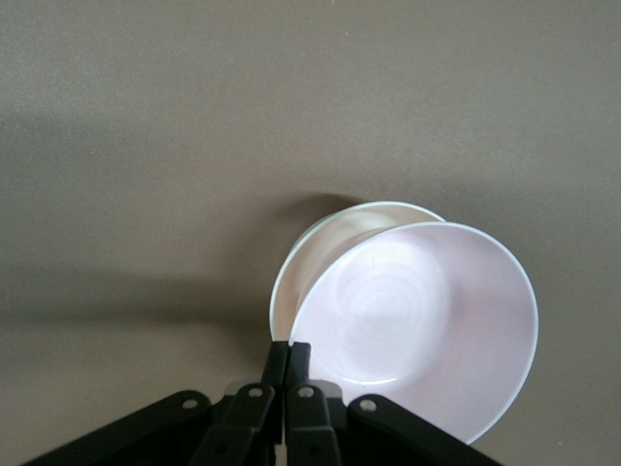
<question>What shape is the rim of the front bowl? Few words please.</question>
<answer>round, circular</answer>
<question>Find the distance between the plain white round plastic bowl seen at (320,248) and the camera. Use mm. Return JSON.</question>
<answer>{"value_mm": 218}</answer>
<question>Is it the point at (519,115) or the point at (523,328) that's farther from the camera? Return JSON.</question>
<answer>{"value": "point at (519,115)"}</answer>
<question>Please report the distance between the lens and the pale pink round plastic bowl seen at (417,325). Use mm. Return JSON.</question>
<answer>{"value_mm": 210}</answer>
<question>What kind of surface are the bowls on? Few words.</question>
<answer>plain matte grey-beige surface</answer>
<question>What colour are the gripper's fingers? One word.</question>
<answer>black</answer>
